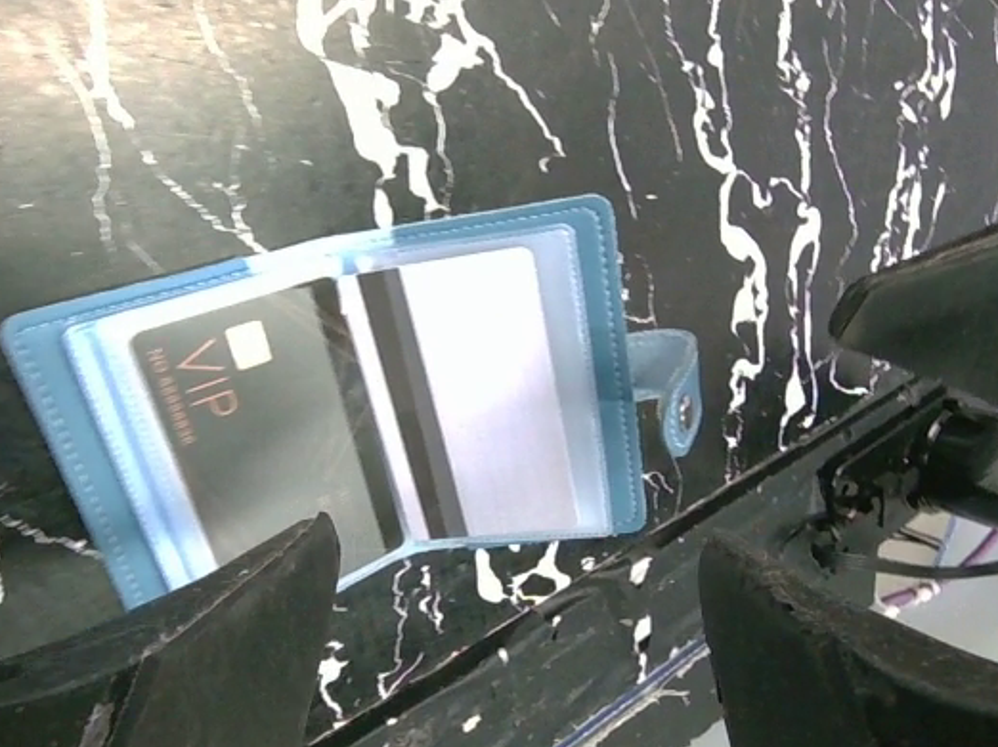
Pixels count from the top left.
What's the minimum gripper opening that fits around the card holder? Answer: 3.8 inches
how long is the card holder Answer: 6.9 inches
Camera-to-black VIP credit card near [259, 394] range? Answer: 7.7 inches
